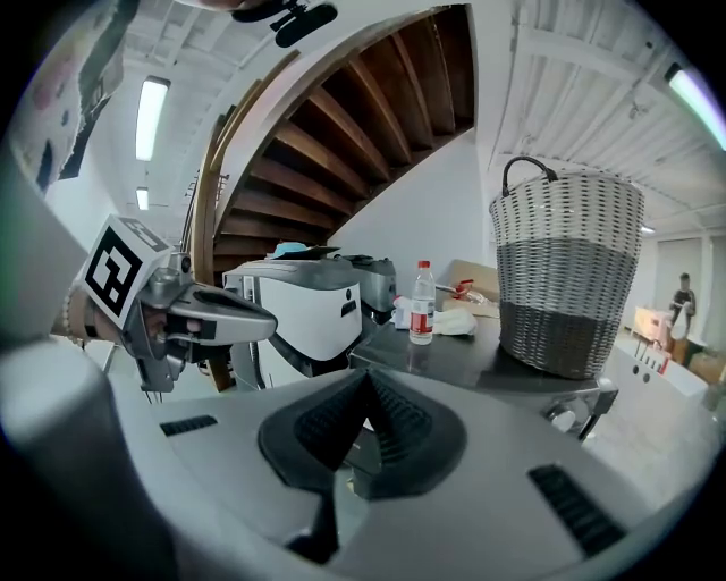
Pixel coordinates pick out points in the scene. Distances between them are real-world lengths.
The Euclidean distance from the point at (x=355, y=151) to the point at (x=356, y=144) measures 3.5 inches.
From the viewpoint, the point at (x=355, y=151) is farther than the point at (x=307, y=142) by approximately 9.4 inches.
Checking the point at (x=339, y=224) against the point at (x=245, y=222), the farther from the camera turns out to be the point at (x=339, y=224).
With the point at (x=283, y=328) set to zero depth, the point at (x=321, y=243) sits at 58.3 inches.
From where the picture was taken, the point at (x=356, y=144) is about 41.5 inches away.
In the real scene, the point at (x=339, y=224) and the point at (x=283, y=328) are separated by 64.4 inches, point to point.
The point at (x=245, y=222) and the point at (x=321, y=243) are 38.2 inches apart.
